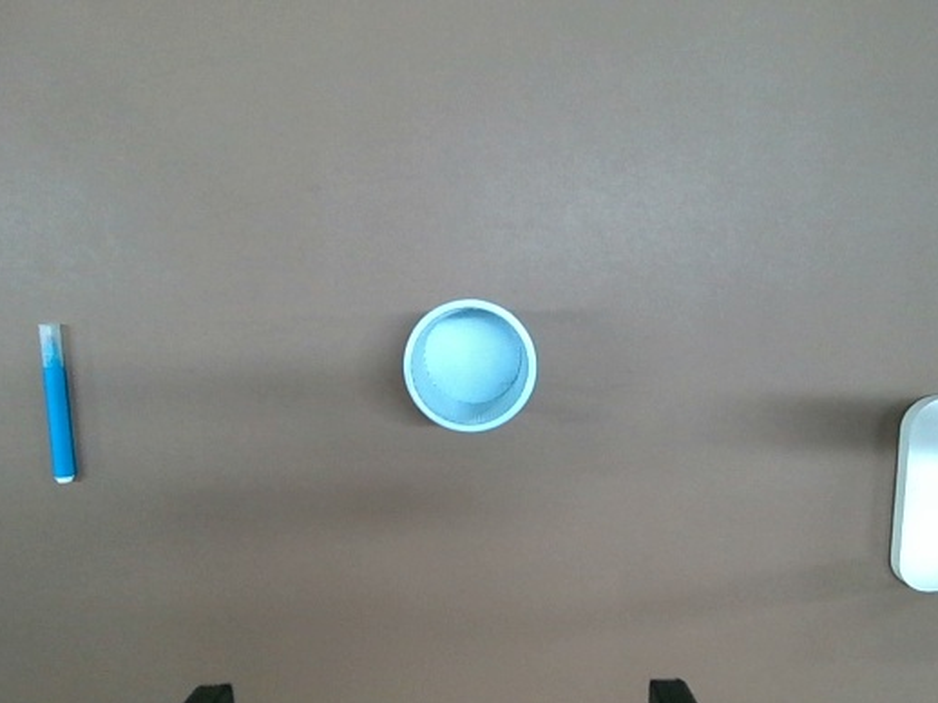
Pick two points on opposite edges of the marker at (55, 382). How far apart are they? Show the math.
True size ≈ 13.0 cm
Edge pixels: (50, 326), (65, 483)
Size in the image = √((65 − 50)² + (483 − 326)²) = 158 px
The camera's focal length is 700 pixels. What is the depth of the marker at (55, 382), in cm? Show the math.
Distance = focal length × true size ÷ size in the image = 700 × 13.0 ÷ 158 = 57.6 cm
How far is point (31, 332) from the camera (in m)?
0.567
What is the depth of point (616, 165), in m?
0.537
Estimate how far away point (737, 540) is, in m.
0.602
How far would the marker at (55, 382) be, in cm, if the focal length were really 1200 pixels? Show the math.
Distance = focal length × true size ÷ size in the image = 1200 × 13.0 ÷ 158 = 98.7 cm
